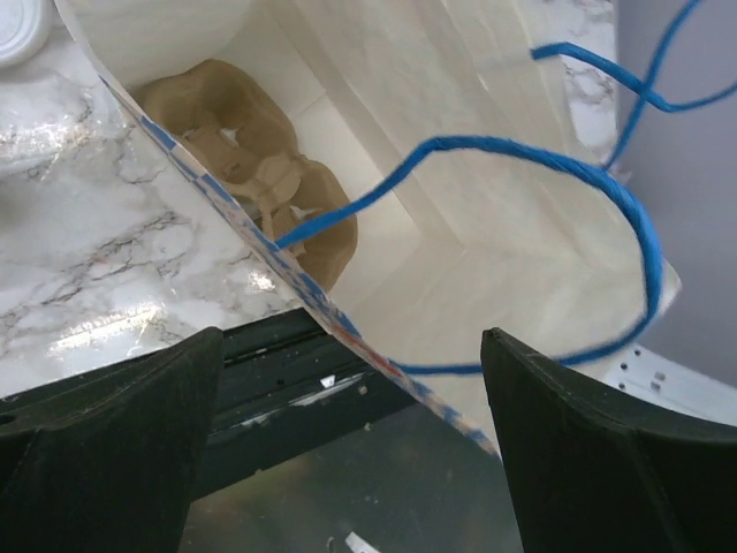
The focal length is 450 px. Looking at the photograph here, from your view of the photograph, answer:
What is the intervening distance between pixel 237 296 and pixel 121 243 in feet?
0.357

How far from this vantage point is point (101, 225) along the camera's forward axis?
14.55 inches

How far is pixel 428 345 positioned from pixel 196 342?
0.266m

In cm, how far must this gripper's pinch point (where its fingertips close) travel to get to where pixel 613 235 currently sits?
21.1

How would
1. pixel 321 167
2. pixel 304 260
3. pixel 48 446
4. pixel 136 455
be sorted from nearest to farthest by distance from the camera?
pixel 48 446 < pixel 136 455 < pixel 321 167 < pixel 304 260

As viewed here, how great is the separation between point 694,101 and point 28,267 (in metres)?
0.732

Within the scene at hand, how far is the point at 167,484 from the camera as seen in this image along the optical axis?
0.353 feet

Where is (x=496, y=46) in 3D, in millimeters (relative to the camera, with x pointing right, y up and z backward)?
(61, 115, -219)

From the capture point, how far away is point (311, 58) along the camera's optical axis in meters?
0.404

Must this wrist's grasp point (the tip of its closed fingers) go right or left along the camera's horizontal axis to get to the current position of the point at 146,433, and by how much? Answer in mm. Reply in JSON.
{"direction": "left", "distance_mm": 43}

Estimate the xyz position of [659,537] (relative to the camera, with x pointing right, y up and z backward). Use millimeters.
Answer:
(40, -36, -62)

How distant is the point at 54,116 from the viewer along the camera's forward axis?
342mm

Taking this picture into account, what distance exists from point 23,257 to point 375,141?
309 mm

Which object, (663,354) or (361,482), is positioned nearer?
(361,482)

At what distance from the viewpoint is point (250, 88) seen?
1.203 feet

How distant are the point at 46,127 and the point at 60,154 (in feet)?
0.069

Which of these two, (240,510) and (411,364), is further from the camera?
(240,510)

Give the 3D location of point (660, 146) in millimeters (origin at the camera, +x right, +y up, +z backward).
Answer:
(395, 185, -610)

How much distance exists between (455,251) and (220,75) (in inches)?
10.18

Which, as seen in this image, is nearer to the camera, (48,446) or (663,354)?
(48,446)

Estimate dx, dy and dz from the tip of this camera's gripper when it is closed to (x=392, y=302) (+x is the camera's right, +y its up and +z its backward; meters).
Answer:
(0.027, -0.002, -0.305)

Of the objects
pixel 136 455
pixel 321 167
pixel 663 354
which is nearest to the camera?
pixel 136 455

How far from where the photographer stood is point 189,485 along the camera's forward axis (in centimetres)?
12.0

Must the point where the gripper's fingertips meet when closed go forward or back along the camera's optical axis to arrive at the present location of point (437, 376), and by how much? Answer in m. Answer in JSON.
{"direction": "forward", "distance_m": 0.168}

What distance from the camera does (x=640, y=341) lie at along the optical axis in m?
0.715

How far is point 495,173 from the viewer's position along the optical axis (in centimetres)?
32.3

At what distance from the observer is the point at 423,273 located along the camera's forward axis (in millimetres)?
460
